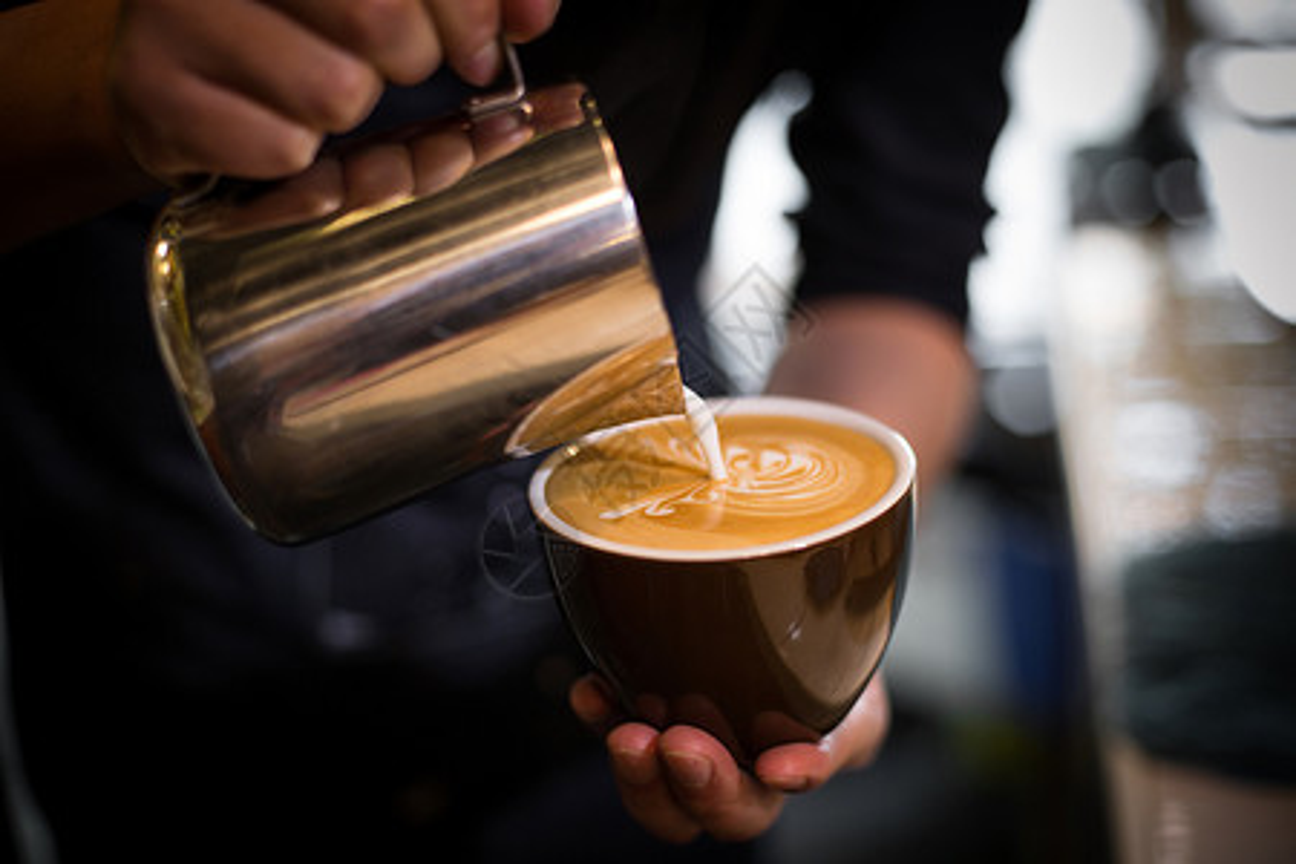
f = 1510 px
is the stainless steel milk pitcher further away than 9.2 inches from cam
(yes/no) Yes
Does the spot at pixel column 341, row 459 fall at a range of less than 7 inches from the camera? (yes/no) No
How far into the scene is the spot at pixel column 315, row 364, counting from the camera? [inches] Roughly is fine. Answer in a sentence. The range from the camera to the spot at pixel column 315, row 364 is 13 inches.
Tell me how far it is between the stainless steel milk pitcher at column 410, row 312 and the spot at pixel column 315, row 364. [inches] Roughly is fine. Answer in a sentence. The Euclidean distance from the stainless steel milk pitcher at column 410, row 312 to the spot at pixel column 315, row 364 measures 1 inch.
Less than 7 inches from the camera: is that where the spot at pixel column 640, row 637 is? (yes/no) No
